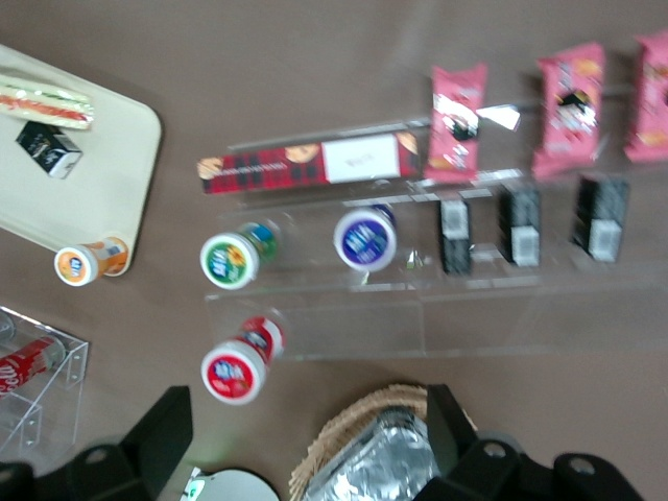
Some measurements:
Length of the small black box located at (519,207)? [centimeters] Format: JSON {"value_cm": 7.5}
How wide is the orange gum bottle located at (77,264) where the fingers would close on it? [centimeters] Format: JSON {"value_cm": 5.1}
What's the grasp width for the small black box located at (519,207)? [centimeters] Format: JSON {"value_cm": 3.7}
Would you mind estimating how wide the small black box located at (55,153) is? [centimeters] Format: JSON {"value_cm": 5.5}
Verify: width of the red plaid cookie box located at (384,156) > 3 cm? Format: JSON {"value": true}
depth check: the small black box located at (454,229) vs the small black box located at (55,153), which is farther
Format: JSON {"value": "small black box located at (55,153)"}
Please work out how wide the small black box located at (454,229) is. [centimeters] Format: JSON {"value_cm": 2.7}
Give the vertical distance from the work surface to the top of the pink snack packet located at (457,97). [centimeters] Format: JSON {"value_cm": 6.9}
